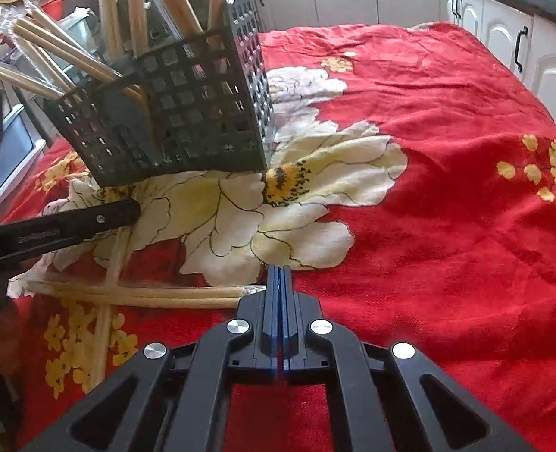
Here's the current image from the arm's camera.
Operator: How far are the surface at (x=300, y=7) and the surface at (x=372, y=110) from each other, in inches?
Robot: About 69.2 in, straight-line.
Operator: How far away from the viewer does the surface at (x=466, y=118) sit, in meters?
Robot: 0.171 m.
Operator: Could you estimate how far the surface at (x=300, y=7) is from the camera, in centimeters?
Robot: Depth: 131.8 cm.
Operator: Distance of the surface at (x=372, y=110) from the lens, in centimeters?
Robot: 19.8 cm, roughly.
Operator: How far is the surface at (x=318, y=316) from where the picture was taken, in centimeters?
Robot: That's 8.8 cm.
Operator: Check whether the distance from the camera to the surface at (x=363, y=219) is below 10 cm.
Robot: no
